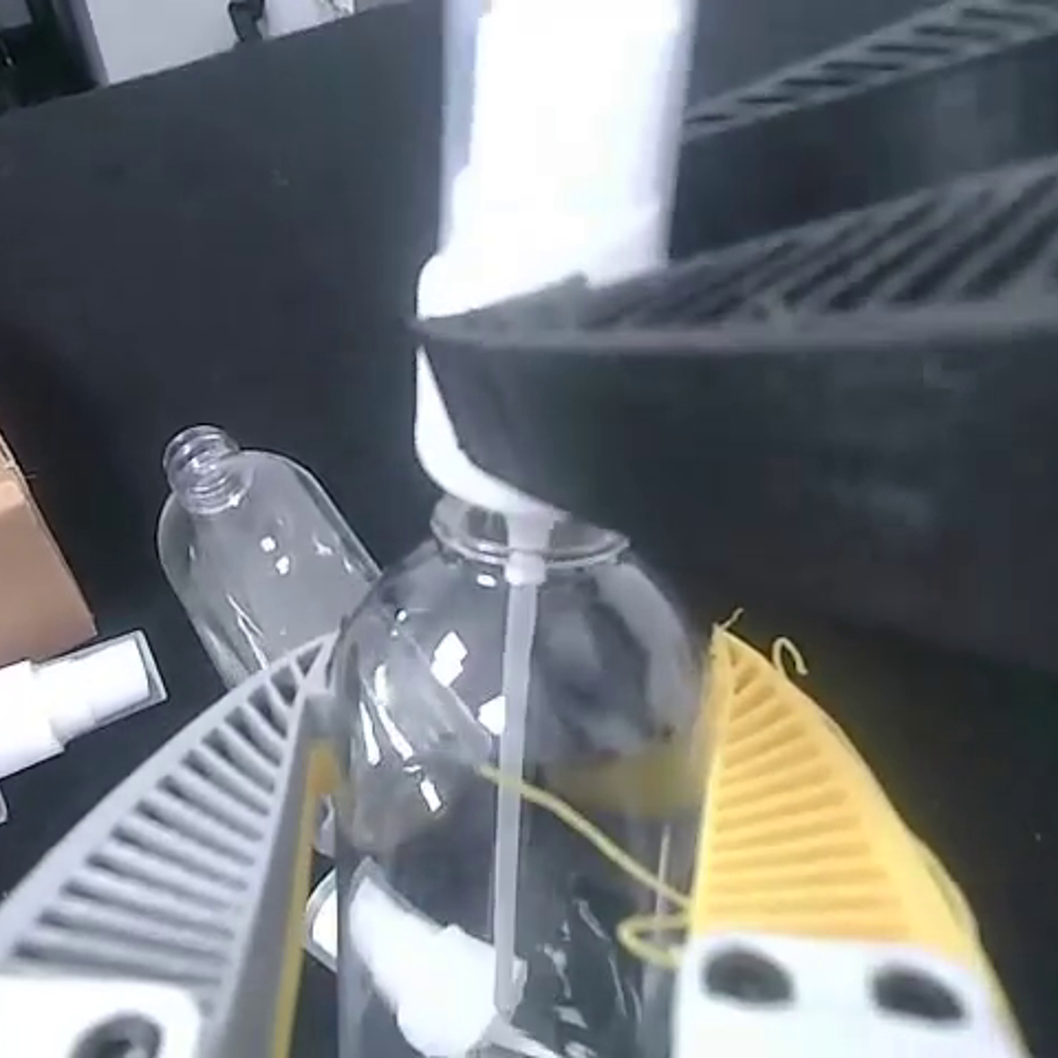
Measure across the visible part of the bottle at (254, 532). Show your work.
Actual span ≈ 4.7 cm
Edges: (170, 580), (324, 494)
Apparent span = √((324 - 170)² + (580 - 494)²) = 176 px
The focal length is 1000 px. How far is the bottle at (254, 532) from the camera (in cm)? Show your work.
Distance = focal length · actual span / apparent span = 1000 · 4.7 / 176 = 26.7 cm
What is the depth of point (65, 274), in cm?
38.3
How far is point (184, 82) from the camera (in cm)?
49.4
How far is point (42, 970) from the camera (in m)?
0.076
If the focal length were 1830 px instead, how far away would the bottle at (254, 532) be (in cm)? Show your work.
Distance = focal length · actual span / apparent span = 1830 · 4.7 / 176 = 48.9 cm
